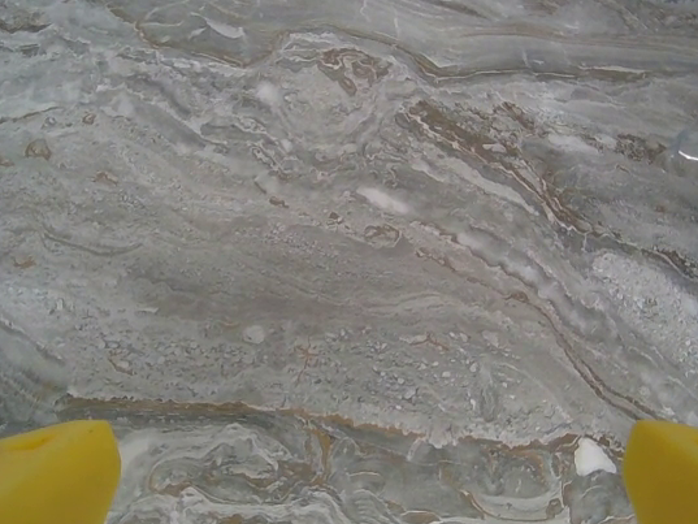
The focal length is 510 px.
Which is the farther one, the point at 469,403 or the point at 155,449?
the point at 469,403

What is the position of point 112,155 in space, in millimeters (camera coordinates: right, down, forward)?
(-137, -62, 298)

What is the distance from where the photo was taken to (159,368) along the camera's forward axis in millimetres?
242

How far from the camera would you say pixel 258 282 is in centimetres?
27.1

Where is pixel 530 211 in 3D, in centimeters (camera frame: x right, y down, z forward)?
(11.7, -3.3, 32.5)

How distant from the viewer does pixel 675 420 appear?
26.7cm

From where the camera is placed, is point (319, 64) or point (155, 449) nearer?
point (155, 449)

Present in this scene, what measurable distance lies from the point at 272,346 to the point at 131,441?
74mm

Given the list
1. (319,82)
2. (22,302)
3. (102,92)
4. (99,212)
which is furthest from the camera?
(319,82)

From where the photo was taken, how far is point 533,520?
0.232 m

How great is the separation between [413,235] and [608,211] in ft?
0.463

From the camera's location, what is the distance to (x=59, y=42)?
0.337 metres

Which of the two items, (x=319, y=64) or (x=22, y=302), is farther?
(x=319, y=64)

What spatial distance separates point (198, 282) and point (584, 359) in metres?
0.213

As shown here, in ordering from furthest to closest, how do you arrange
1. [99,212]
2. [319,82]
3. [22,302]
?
1. [319,82]
2. [99,212]
3. [22,302]

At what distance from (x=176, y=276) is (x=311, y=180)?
99mm

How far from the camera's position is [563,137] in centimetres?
36.5

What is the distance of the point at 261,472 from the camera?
8.88 inches

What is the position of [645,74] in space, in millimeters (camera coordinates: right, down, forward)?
(252, -159, 421)

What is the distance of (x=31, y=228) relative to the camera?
0.267 m

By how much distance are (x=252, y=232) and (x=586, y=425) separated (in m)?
0.205

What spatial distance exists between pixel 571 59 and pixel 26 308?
425mm

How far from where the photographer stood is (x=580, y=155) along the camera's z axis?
358 mm
